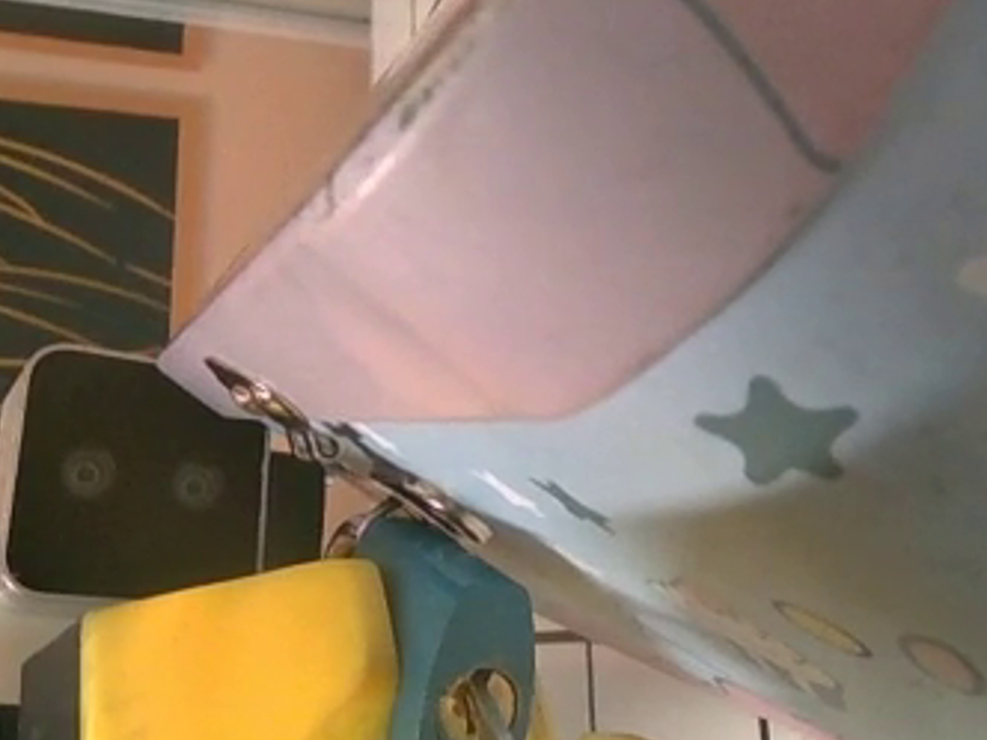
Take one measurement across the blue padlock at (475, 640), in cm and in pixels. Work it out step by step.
Physical size ≈ 1.3 cm
Edge pixels: (400, 650), (533, 633)
Size in the image = √((533 - 400)² + (650 - 633)²) = 134 px
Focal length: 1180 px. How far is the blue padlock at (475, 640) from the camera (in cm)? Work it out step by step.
Depth = focal length · physical size / size in the image = 1180 · 1.3 / 134 = 11.4 cm
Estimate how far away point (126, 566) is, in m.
0.189
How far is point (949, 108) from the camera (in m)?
0.067
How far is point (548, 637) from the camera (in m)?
0.387
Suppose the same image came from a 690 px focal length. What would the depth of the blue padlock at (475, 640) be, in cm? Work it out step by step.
Depth = focal length · physical size / size in the image = 690 · 1.3 / 134 = 6.7 cm
